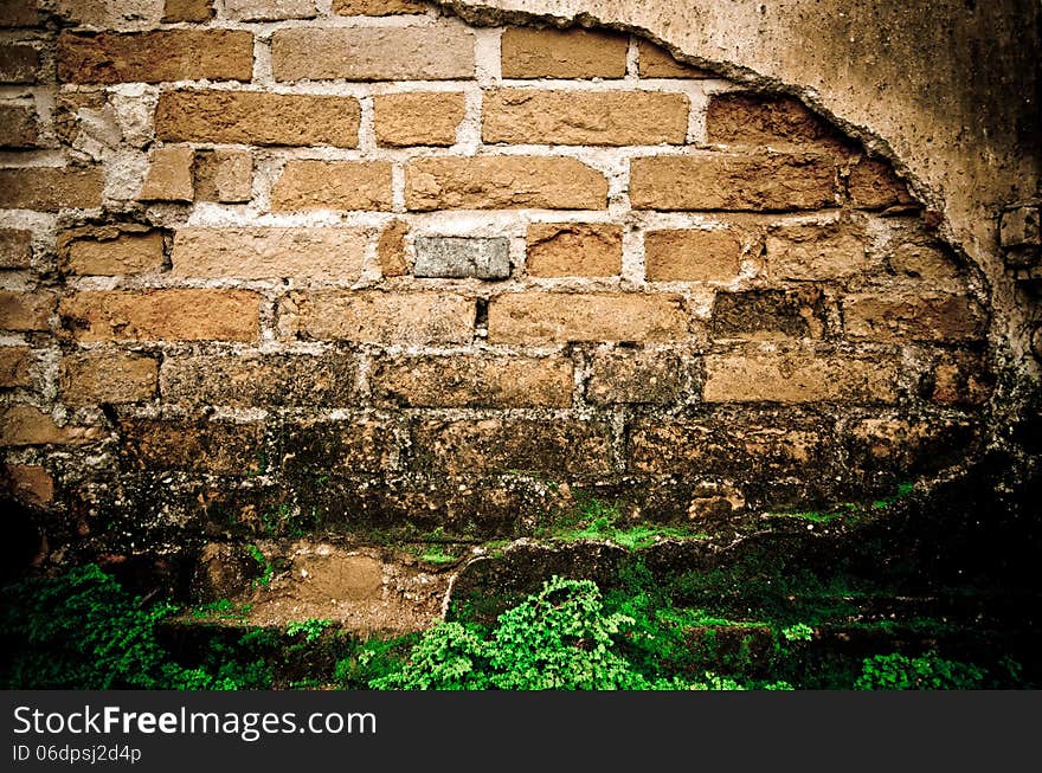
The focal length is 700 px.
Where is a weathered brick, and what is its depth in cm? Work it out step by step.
Pixel: (732, 181)
Edge pixels: (630, 181), (834, 181)
Apparent size = 834 - 630 = 204 px
Actual size ≈ 22.0 cm
Distance from the camera = focal length · actual size / apparent size = 700 · 22.0 / 204 = 75.5 cm
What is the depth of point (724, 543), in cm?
75.9
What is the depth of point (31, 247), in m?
0.766
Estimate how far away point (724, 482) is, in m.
0.770
